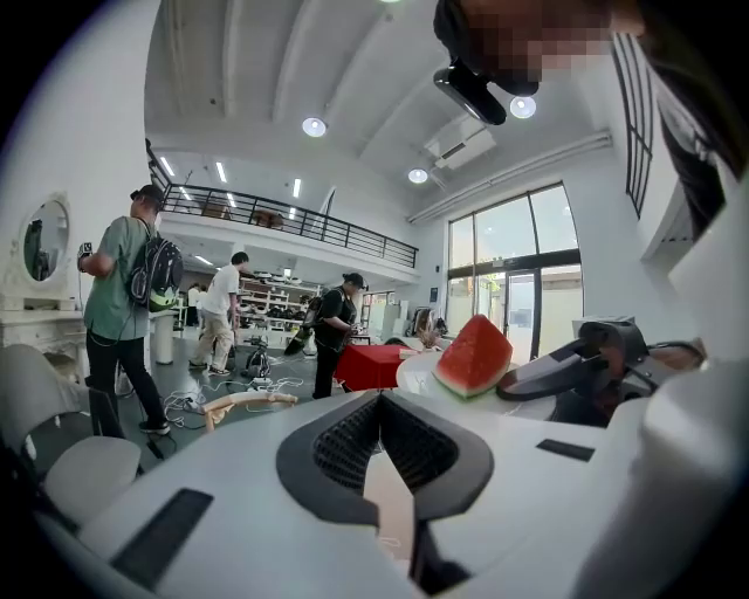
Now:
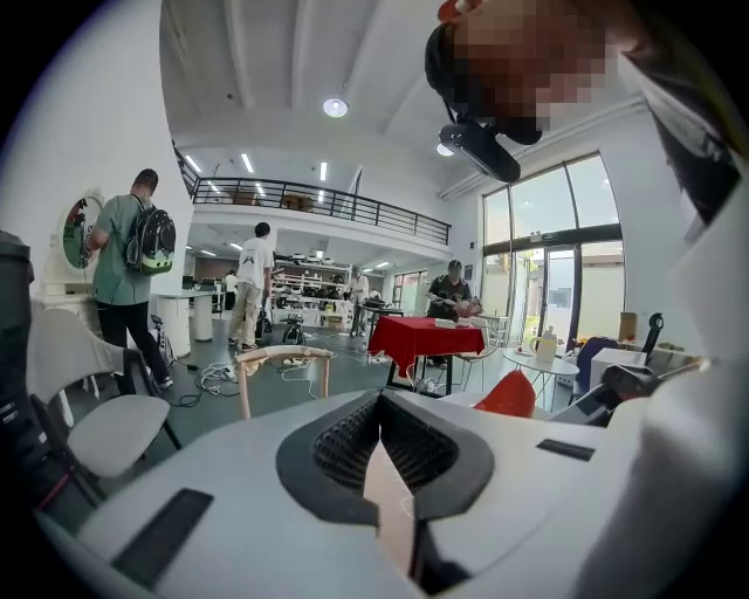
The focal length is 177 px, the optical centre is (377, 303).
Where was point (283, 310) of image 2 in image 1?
[247, 330]
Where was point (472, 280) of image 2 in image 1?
[437, 302]
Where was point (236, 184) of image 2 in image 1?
[207, 194]
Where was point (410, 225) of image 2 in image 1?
[378, 247]
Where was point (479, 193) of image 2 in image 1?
[445, 219]
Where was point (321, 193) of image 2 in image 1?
[292, 211]
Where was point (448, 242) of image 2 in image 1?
[415, 265]
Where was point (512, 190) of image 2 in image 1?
[476, 217]
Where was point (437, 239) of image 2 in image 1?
[404, 262]
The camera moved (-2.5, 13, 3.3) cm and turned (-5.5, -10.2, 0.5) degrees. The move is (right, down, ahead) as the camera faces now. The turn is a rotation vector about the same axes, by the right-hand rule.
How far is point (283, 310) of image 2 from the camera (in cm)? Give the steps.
In image 1: (247, 330)
Lens distortion: too large to triangulate
Depth by eye ≈ 446.5 cm
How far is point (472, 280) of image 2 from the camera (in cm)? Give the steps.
In image 1: (437, 302)
Lens distortion: small
Corrected for the turn = (437, 302) rotated by (5.5, 10.2, -0.5) degrees = (475, 283)
Parallax in x = 475 - 472 = 3 px, too small to triangulate
Depth by eye ≈ 469.7 cm
